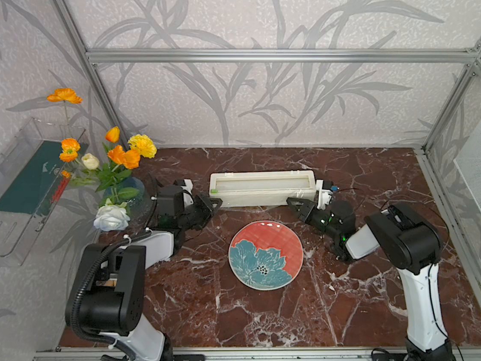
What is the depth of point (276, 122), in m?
1.191
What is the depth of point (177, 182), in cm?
88.6
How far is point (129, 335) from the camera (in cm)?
49.0
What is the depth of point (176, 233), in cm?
72.0
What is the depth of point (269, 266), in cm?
91.5
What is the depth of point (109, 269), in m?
0.521
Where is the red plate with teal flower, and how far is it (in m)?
(264, 255), 0.934 m
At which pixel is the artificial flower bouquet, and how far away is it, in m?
(113, 216), 0.709 m
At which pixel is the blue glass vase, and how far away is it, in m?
(131, 192), 0.804 m
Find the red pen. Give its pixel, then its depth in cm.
(64, 183), 71.4 cm
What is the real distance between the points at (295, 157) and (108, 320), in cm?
87.1
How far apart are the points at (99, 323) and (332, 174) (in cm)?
87.8
